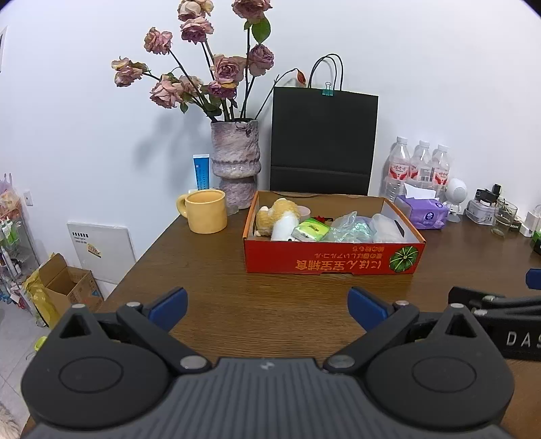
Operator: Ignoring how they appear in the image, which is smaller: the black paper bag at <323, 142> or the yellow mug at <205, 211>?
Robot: The yellow mug.
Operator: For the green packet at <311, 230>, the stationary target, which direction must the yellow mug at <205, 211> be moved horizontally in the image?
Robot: Right.
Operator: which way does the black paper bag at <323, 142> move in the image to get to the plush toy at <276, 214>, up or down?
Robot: Down.
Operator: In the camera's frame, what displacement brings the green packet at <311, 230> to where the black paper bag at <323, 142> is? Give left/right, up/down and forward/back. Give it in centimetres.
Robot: Right 5.4 centimetres / up 20.8 centimetres / forward 12.3 centimetres.
